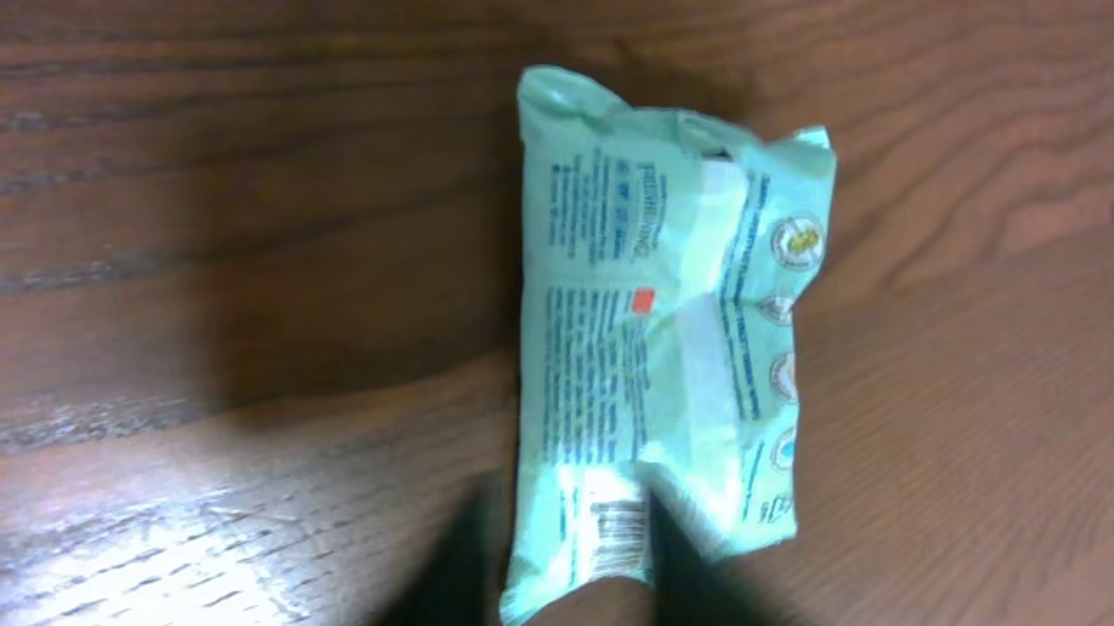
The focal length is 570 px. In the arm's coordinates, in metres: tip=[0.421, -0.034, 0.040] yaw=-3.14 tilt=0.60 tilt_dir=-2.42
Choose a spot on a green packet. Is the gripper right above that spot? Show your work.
Green packet: at (674, 209)
Spot straight below the gripper: (463, 444)
Error right in the picture ~ 0.036 m
Error up in the picture ~ 0.055 m
Picture right, in the arm's axes = (cos(yaw), sin(yaw)) = (cos(-3.14), sin(-3.14)) = (-1.000, -0.002)
Picture up, in the arm's axes = (-sin(yaw), cos(yaw)) = (0.002, -1.000)
Move = error right * picture right + error up * picture up = 0.036 * (-1.000, -0.002) + 0.055 * (0.002, -1.000) = (-0.036, -0.055) m
New position = tip + move = (0.421, -0.034) + (-0.036, -0.055) = (0.385, -0.089) m
Length of the move = sqrt((-0.036)**2 + (-0.055)**2) = 0.066 m
Lined up (within 0.02 m)? 0.066 >= 0.02, so no
